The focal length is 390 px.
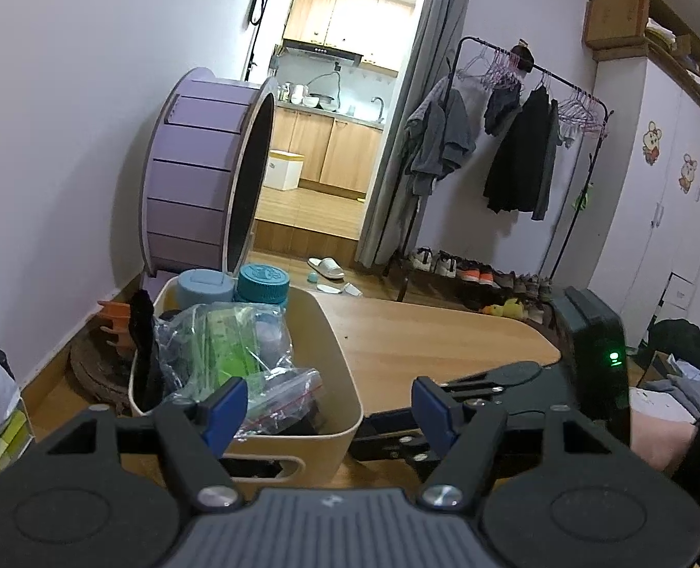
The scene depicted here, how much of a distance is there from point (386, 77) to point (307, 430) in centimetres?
400.2

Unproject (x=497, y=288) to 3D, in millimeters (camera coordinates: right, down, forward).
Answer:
(835, 20, 2067)

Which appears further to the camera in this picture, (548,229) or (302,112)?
(302,112)

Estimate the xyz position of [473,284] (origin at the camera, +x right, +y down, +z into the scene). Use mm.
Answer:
(703, -3, 2108)

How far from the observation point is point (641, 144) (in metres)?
1.60

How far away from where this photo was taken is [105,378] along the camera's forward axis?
849 millimetres

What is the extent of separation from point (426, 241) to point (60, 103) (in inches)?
75.33

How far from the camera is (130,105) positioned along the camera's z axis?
0.93 m

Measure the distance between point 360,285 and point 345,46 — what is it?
8.587ft

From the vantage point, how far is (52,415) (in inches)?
27.78

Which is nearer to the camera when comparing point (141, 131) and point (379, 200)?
point (141, 131)

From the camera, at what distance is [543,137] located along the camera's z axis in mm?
1636

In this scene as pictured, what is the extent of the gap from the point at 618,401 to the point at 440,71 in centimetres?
205.5

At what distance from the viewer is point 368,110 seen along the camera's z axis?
367.5cm

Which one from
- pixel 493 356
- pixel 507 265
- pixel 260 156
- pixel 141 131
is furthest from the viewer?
pixel 507 265

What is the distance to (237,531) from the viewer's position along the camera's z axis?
47 millimetres

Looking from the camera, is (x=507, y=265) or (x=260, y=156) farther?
(x=507, y=265)

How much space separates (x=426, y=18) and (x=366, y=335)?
205.7 cm

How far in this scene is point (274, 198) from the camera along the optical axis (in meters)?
2.79

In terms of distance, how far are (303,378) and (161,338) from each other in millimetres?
93

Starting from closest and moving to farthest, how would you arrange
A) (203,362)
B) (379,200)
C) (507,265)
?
1. (203,362)
2. (379,200)
3. (507,265)

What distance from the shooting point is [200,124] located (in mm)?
975

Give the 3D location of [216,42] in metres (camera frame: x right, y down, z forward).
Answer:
(-0.615, -1.157, 1.487)
